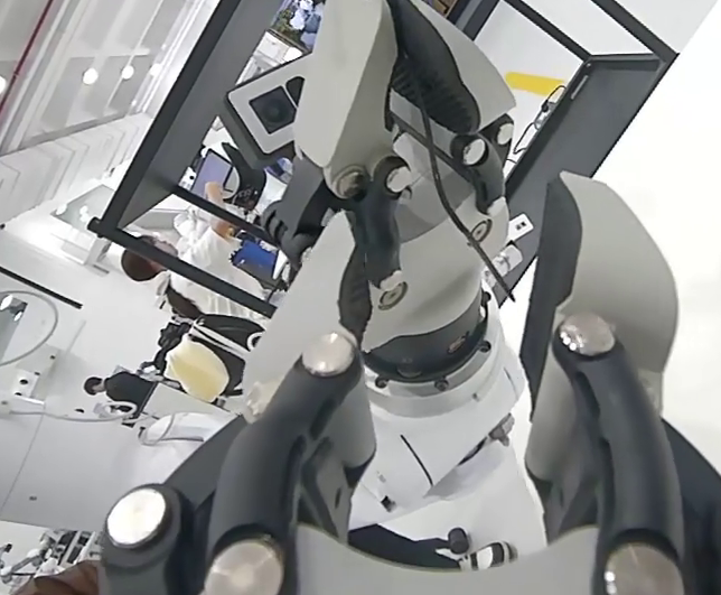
depth order pixel [130, 121] vs pixel [328, 493] - farther ... pixel [130, 121]
pixel [320, 472] z-depth ... 0.085 m
proximity winner pixel [125, 44] vs pixel [596, 197] ... pixel [596, 197]
pixel [326, 370] z distance from camera ... 0.090 m
pixel [53, 48] camera range ... 4.365 m
estimated 3D distance, pixel [130, 121] to pixel [326, 370] ... 5.910 m
